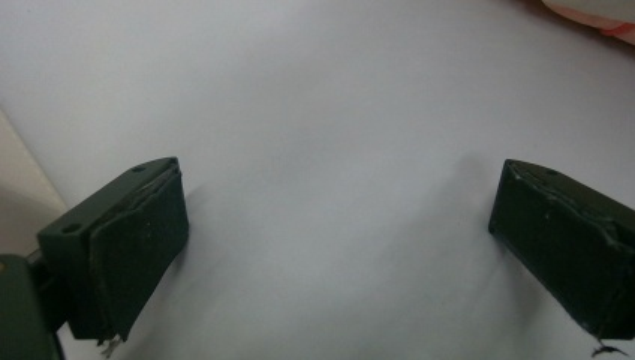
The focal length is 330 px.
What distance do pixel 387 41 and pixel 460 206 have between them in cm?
7.1

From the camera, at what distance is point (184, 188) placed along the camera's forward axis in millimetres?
102

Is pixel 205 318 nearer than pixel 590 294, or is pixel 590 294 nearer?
pixel 590 294

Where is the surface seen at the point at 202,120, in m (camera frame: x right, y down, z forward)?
(-0.039, -0.020, 0.111)

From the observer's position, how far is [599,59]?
12.8 centimetres

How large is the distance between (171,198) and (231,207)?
0.074 ft

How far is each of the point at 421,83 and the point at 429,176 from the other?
38 millimetres

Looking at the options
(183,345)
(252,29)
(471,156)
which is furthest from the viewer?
(252,29)

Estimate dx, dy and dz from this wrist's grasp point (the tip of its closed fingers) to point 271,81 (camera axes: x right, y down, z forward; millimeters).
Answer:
(-27, -38, 7)

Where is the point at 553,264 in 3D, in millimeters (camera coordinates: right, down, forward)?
(51, 18, 70)

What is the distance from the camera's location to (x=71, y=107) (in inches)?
4.41

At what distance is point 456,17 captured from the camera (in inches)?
5.28

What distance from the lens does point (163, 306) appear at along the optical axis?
3.44 inches

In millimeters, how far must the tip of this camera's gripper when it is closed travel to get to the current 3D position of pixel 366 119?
24

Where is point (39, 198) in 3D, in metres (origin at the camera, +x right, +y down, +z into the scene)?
(-0.083, 0.006, 0.097)

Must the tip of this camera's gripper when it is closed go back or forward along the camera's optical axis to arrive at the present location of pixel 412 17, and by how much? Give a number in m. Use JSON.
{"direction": "forward", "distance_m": 0.022}

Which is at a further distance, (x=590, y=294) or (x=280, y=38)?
(x=280, y=38)

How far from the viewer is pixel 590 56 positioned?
0.128 meters

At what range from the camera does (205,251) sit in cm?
9.4

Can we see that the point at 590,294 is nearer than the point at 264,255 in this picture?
Yes

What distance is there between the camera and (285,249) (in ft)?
0.310

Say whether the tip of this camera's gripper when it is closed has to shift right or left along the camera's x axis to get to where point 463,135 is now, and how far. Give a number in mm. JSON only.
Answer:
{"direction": "right", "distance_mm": 40}

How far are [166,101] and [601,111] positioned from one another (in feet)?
0.514

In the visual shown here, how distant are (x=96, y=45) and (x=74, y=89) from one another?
0.021 metres

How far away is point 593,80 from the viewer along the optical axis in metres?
0.123

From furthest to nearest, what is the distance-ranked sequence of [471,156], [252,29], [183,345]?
[252,29]
[471,156]
[183,345]

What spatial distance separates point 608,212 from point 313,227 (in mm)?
68
